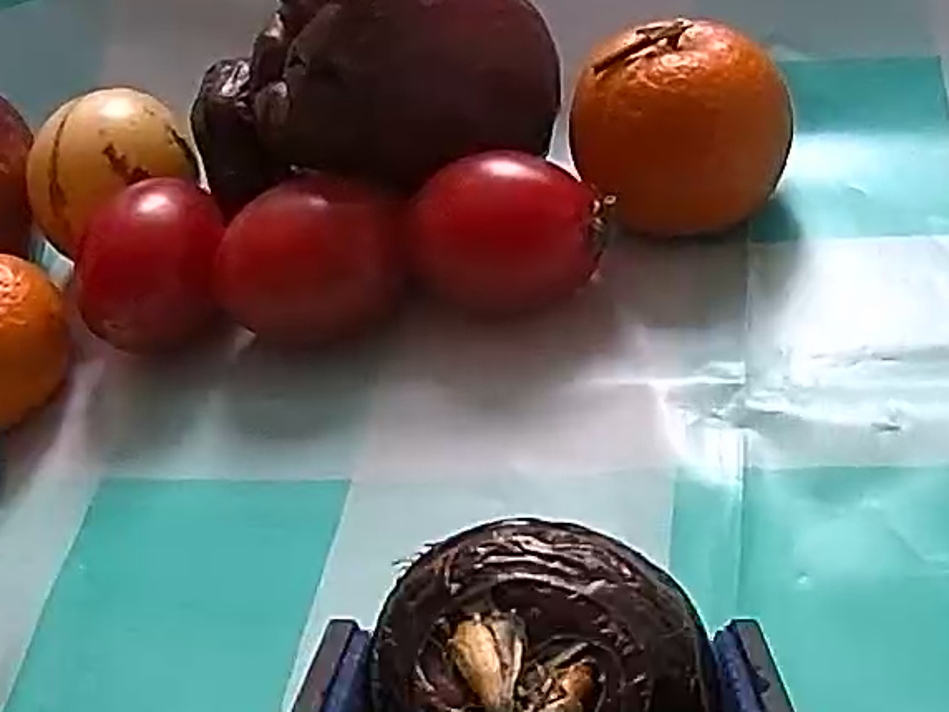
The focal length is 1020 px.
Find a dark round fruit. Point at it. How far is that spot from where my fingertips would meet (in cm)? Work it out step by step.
Where the fingertips would meet: pixel (554, 678), depth ≈ 12.9 cm
Dark round fruit: pixel (546, 702), depth ≈ 10.3 cm
Ahead = object depth − fingertip depth = 10.3 − 12.9 = -2.6 cm
Right of the fingertips ≈ -0.1 cm
Down from the fingertips ≈ -0.5 cm
Distance = √(ahead² + right² + down²) = √((-2.6)² + (-0.1)² + (-0.5)²) = 2.6 cm
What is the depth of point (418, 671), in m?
0.108
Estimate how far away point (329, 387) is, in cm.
19.4
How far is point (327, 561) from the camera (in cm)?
16.6
